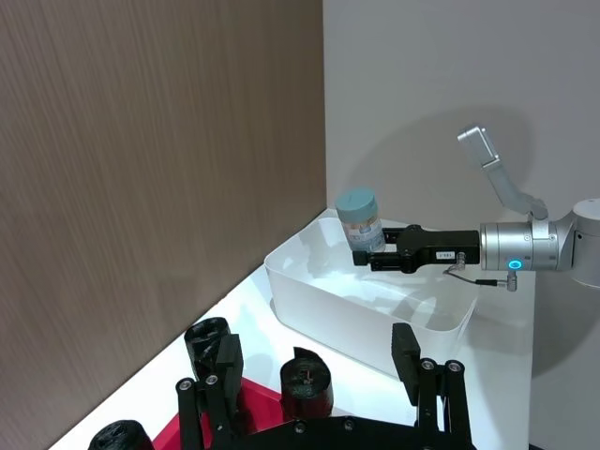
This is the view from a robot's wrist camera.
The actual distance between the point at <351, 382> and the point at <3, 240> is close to 44.1 cm.
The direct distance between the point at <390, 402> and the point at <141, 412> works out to 32.9 cm.
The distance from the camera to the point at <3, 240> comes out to 36.4 cm.
